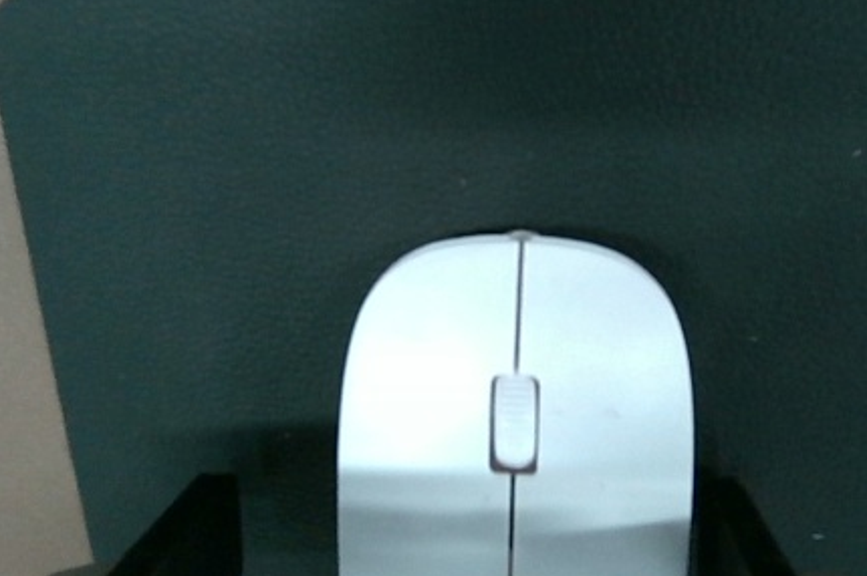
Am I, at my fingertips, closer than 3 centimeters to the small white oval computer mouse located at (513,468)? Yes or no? no
